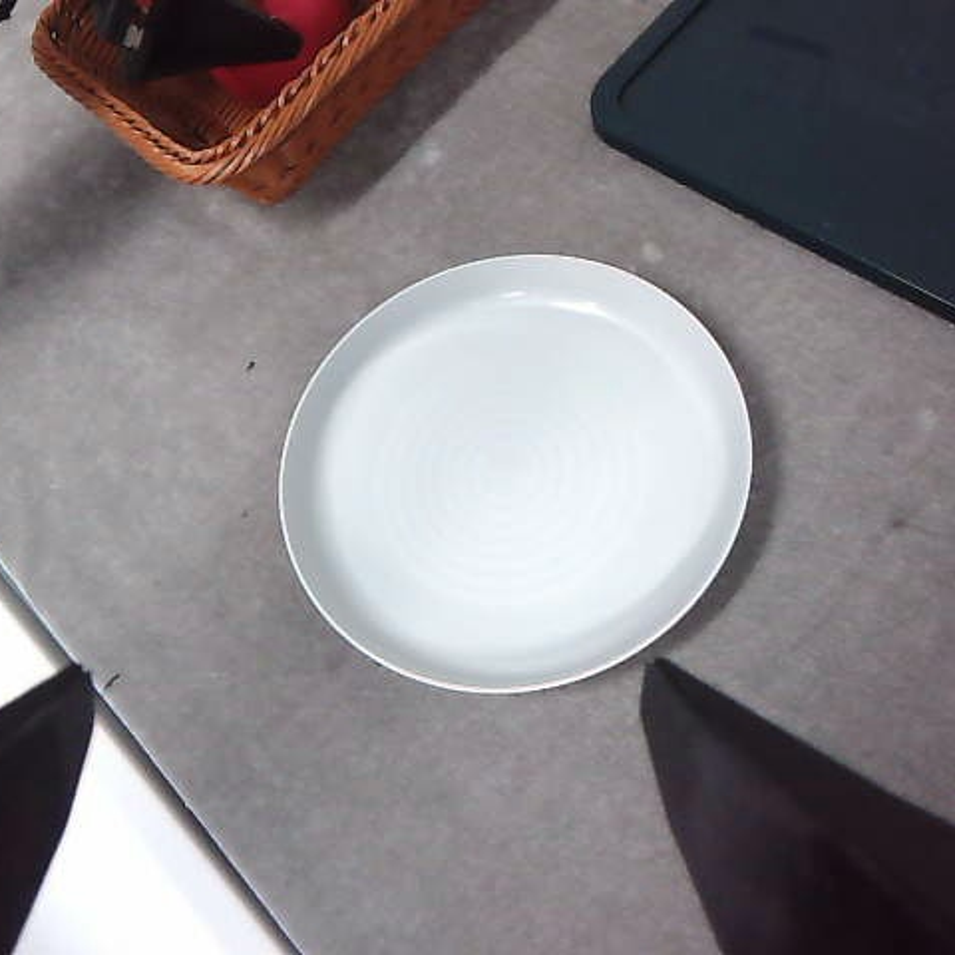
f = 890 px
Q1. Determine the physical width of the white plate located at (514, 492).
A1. around 18.5cm

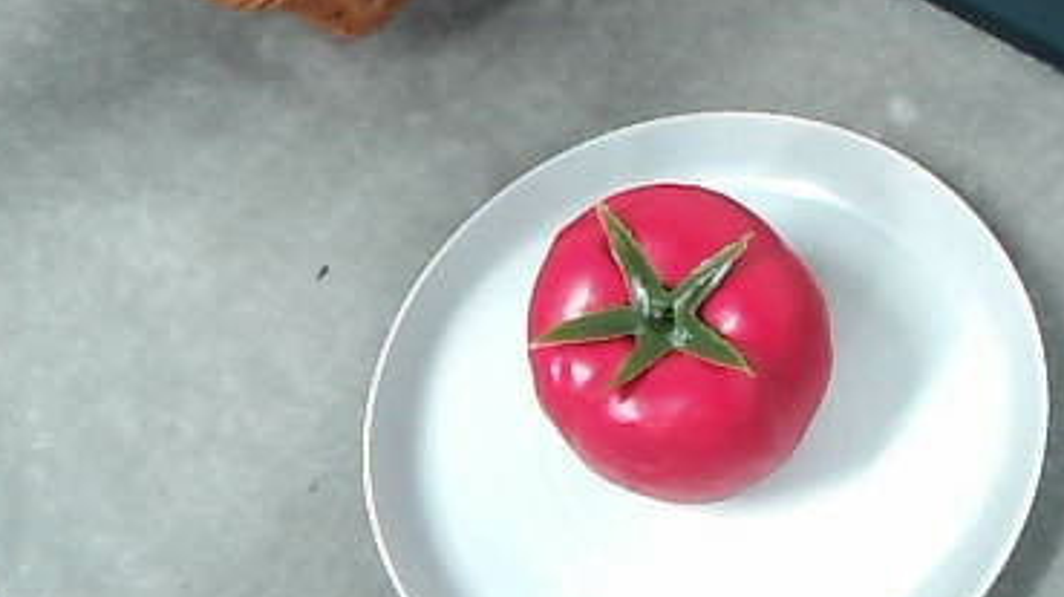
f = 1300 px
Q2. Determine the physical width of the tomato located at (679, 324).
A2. around 7.2cm

